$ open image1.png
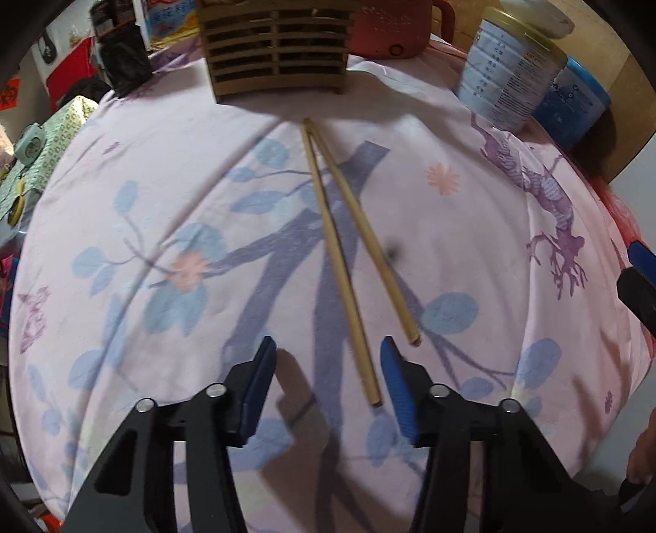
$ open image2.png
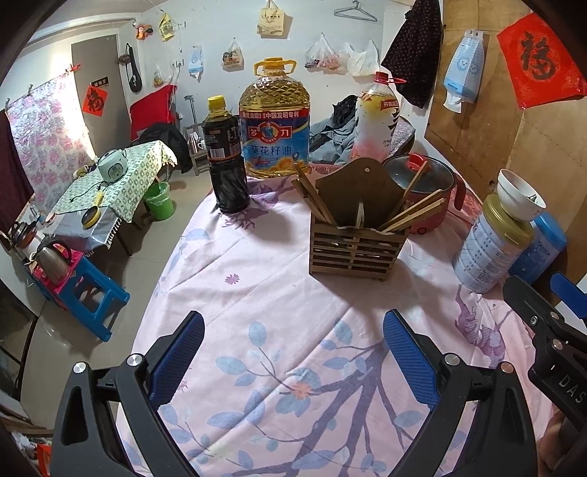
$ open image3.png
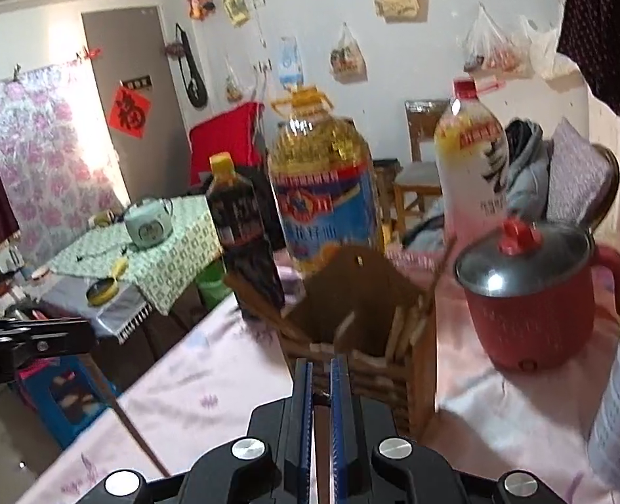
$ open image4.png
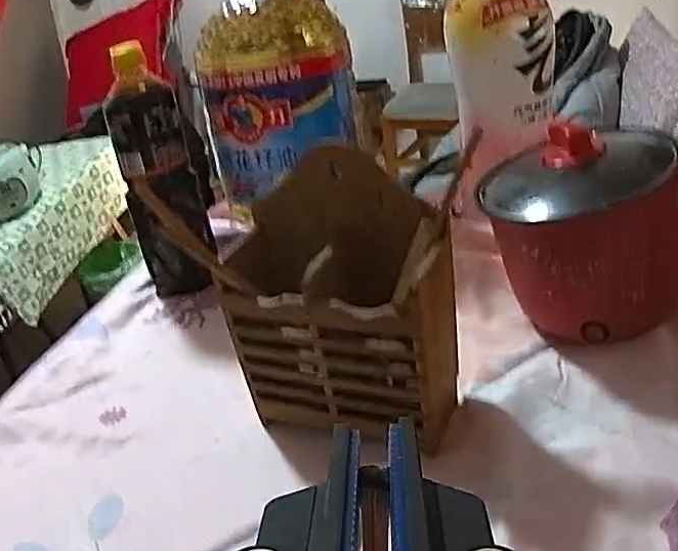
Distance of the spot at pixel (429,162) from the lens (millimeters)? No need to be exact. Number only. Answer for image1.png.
190
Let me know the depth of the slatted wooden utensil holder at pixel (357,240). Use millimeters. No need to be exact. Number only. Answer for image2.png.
323
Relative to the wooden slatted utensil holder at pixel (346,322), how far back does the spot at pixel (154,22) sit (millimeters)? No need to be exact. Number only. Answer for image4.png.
2297
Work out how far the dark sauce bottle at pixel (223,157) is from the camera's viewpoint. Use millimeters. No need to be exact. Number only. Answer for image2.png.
412
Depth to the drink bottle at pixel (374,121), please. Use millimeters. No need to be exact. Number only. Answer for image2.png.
427
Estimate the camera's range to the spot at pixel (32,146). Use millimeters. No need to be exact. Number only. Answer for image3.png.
1999
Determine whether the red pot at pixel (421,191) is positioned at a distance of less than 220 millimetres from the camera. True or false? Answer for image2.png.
False
